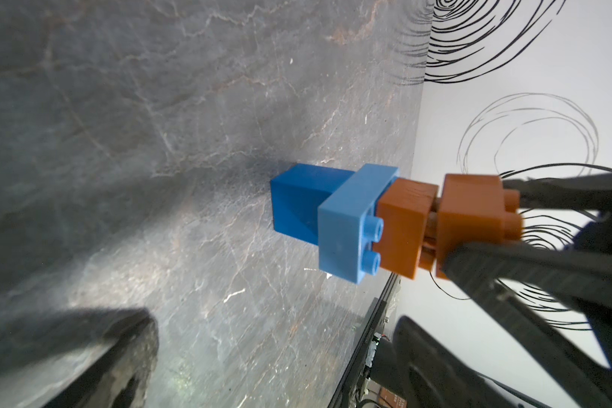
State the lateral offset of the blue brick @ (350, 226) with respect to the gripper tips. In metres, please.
0.030m to the right.

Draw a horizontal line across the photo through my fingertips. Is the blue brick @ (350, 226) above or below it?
Above.

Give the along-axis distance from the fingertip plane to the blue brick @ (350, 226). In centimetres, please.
2.0cm.

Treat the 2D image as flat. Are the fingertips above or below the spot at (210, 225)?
Below.

